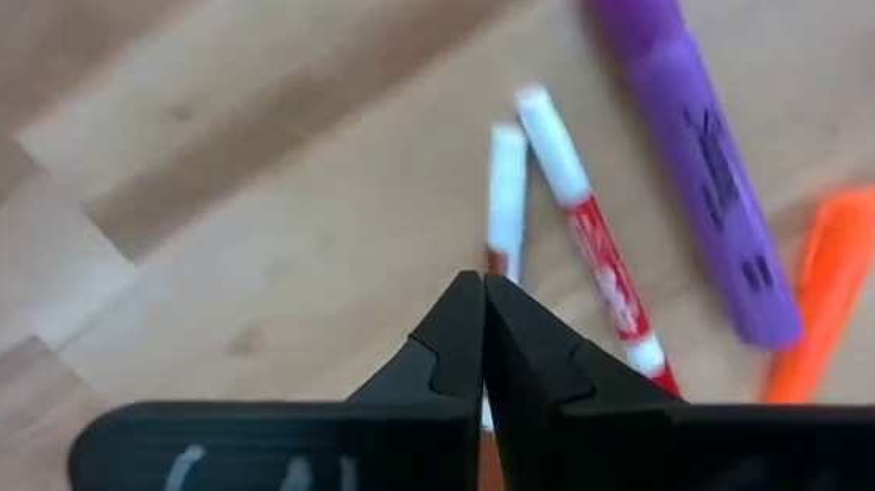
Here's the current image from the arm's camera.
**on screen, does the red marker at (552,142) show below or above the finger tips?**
Above.

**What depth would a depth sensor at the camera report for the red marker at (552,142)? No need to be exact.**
About 133 millimeters.

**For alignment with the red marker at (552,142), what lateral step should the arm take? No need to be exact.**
Right: 19 millimeters.

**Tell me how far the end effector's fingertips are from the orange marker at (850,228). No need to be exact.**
About 118 millimeters.

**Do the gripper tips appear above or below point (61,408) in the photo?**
Above.

